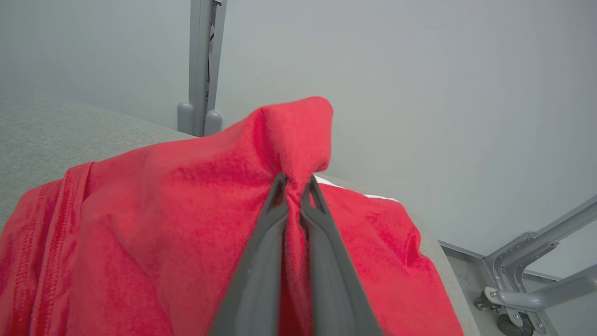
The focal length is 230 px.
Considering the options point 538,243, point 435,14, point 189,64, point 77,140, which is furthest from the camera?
point 538,243

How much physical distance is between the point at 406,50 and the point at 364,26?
0.095 m

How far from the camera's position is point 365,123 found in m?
0.547

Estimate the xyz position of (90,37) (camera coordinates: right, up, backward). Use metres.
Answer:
(-0.446, 0.276, -0.471)

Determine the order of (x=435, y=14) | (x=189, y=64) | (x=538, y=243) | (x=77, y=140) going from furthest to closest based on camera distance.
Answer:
1. (x=538, y=243)
2. (x=189, y=64)
3. (x=435, y=14)
4. (x=77, y=140)

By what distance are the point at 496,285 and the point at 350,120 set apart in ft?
2.149

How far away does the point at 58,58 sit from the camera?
50.1cm

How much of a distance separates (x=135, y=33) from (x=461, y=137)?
0.768 meters

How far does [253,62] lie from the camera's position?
0.484 m

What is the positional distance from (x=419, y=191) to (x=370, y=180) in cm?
15.3

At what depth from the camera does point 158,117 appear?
0.580 metres

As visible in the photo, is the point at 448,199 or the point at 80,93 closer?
the point at 80,93

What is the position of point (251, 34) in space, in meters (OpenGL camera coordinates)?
(-0.090, 0.260, -0.452)

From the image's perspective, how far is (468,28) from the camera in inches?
15.98

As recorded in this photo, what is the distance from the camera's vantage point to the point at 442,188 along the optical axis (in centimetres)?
64.5

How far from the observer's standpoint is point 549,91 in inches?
17.73

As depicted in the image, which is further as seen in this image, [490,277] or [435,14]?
[490,277]

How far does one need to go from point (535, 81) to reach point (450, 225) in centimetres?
46.8

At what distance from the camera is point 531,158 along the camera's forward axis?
21.80 inches

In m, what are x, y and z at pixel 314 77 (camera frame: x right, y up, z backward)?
(0.037, 0.189, -0.493)

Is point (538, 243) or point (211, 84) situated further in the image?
point (538, 243)

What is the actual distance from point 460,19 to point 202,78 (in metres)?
0.530

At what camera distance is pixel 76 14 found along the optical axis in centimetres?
44.3
